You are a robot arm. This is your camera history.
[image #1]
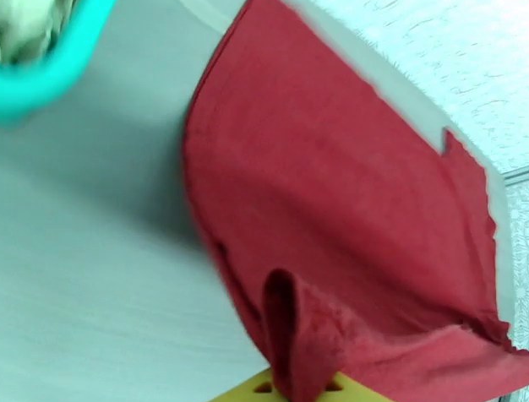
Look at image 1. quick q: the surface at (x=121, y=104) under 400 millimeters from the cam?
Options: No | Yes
Yes

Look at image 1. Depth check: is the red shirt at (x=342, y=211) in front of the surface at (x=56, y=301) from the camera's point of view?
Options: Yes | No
No

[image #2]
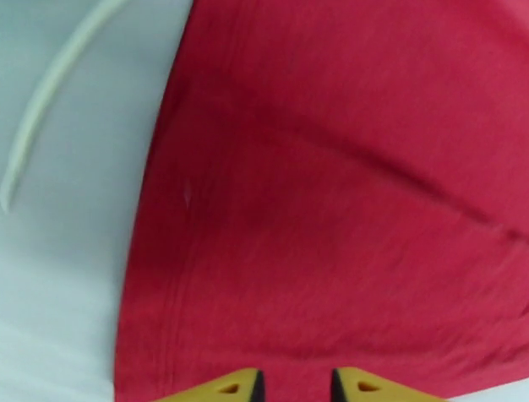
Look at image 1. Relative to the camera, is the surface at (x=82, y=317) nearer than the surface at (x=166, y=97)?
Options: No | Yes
Yes

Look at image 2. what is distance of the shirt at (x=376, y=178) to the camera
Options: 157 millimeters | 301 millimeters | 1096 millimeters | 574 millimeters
157 millimeters

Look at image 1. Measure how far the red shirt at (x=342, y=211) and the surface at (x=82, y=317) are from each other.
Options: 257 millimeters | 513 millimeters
257 millimeters

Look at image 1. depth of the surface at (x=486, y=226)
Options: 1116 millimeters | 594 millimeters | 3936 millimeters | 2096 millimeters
594 millimeters

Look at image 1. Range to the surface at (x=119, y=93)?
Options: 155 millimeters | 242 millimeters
242 millimeters

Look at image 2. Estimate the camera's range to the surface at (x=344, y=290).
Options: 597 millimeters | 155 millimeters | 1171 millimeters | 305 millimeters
155 millimeters

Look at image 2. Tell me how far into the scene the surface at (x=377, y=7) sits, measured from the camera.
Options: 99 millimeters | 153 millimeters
153 millimeters

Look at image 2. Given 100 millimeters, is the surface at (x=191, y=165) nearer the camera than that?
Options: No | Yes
No

